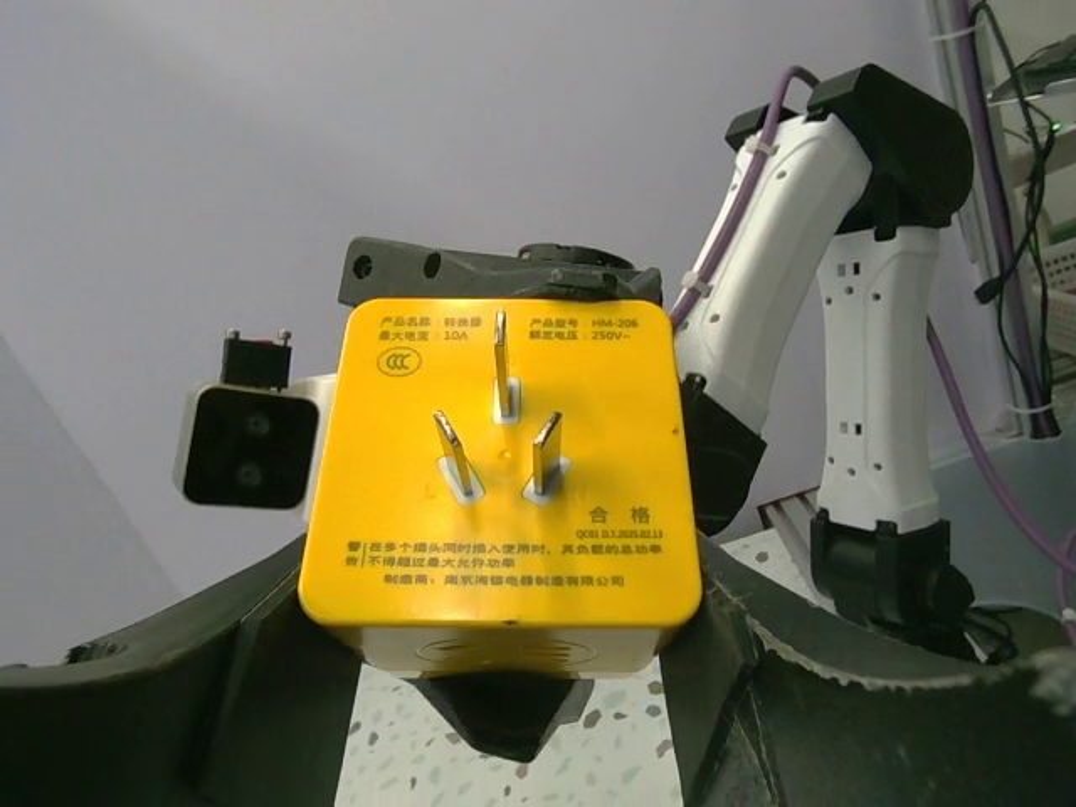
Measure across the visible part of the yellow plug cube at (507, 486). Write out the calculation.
True span ≈ 5.8 cm
Endpoints: (317, 485), (687, 488)
Span in the image = √((687 − 317)² + (488 − 485)²) = 370 px
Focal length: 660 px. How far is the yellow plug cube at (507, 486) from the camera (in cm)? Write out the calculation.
Distance from the camera = focal length × true span / span in the image = 660 × 5.8 / 370 = 10.3 cm
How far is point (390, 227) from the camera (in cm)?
68.3
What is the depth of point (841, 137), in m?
0.357
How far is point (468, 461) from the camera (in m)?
0.105
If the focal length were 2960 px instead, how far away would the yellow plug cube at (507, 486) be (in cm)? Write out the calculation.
Distance from the camera = focal length × true span / span in the image = 2960 × 5.8 / 370 = 46.4 cm
